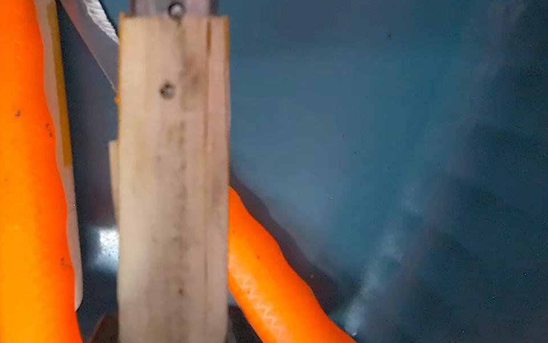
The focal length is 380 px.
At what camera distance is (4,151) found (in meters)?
0.115

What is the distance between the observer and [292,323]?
17.4 cm

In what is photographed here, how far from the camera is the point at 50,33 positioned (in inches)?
4.77

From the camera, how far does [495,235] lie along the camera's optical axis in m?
0.166

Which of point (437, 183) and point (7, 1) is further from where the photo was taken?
point (437, 183)

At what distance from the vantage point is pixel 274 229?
184 mm

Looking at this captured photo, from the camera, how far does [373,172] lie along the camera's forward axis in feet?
0.605

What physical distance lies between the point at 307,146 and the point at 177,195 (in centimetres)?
11.5

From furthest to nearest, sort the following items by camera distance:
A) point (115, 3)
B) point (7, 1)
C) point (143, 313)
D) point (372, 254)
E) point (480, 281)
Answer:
point (372, 254), point (480, 281), point (115, 3), point (7, 1), point (143, 313)

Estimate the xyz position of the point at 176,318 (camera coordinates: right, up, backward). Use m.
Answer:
(-0.018, -0.025, -0.070)

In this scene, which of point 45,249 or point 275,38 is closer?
point 45,249

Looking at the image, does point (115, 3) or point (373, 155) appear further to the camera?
point (373, 155)

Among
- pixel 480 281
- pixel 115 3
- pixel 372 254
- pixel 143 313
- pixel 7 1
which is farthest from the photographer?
pixel 372 254

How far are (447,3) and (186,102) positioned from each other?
143mm

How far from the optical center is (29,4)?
113 mm

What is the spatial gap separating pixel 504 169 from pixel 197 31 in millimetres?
144

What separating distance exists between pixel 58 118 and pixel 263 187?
9.2cm

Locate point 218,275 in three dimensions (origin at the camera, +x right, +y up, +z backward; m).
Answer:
(-0.011, -0.018, -0.074)

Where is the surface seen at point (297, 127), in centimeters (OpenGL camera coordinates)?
(0.9, 1.8, -17.2)

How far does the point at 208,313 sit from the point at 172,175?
0.026 m

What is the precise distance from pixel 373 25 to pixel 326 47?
19mm

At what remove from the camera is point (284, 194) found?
180 mm

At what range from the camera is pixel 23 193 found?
4.63 inches
